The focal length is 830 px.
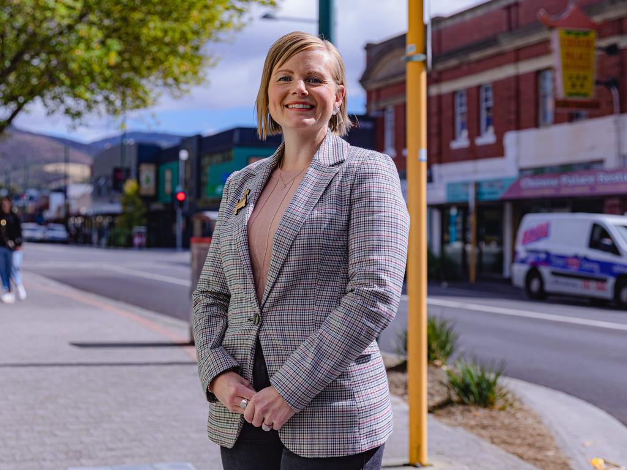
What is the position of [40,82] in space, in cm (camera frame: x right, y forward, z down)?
(-495, 1510, -277)

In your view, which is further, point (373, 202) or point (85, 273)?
point (85, 273)

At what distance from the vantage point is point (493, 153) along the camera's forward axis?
2744cm

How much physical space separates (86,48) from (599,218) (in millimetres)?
10935

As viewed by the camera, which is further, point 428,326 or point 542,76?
point 542,76

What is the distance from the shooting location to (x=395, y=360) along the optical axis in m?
8.71

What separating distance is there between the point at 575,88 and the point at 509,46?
4948mm

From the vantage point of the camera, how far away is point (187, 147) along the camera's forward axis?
63.9m

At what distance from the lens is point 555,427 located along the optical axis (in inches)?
245

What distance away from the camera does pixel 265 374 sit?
7.24 ft

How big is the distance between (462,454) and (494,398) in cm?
156

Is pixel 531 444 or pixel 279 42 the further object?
pixel 531 444

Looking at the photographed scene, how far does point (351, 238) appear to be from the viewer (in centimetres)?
216

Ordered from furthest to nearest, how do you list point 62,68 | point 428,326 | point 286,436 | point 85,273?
point 85,273, point 62,68, point 428,326, point 286,436

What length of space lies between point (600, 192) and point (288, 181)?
20049mm

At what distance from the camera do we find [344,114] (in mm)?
2520

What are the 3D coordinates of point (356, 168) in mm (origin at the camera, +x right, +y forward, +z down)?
(116, 2264, -181)

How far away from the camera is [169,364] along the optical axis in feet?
27.7

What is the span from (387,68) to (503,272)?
1106cm

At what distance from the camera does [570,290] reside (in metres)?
18.1

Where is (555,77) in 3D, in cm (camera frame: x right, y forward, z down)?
(643, 2217, -420)

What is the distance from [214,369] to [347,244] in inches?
19.5

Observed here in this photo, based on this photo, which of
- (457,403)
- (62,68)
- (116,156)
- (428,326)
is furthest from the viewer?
(116,156)
